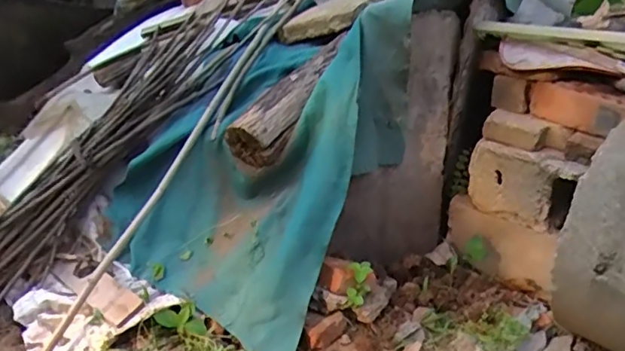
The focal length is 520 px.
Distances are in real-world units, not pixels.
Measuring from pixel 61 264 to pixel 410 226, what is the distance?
963 mm

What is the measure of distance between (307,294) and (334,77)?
528mm

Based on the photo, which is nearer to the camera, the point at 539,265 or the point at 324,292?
the point at 324,292

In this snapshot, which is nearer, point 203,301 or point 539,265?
point 203,301

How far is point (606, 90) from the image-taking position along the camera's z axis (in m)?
1.27

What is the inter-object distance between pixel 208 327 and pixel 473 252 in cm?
74.0

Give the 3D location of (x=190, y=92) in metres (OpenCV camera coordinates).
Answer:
(-0.367, -0.251, 1.585)

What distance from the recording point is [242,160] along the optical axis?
4.456 feet

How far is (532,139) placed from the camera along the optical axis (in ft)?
4.31

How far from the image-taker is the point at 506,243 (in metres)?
1.47

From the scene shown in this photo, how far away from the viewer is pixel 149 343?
3.999 ft

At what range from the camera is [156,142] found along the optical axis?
4.797ft

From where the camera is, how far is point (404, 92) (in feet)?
4.46

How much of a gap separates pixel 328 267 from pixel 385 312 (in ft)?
0.75

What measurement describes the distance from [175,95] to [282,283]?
685 millimetres

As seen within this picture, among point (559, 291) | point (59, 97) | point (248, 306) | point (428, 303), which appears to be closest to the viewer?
point (559, 291)

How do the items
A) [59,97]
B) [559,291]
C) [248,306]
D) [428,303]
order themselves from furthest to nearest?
[59,97]
[428,303]
[248,306]
[559,291]

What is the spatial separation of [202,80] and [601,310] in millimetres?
1224

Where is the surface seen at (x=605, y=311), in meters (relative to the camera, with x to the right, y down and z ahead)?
(0.575, 0.266, 1.029)

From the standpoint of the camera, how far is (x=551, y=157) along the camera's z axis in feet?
4.27

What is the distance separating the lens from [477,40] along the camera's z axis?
1.43 m

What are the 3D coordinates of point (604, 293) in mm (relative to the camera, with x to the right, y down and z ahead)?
(565, 228, 1016)

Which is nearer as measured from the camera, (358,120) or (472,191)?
(358,120)
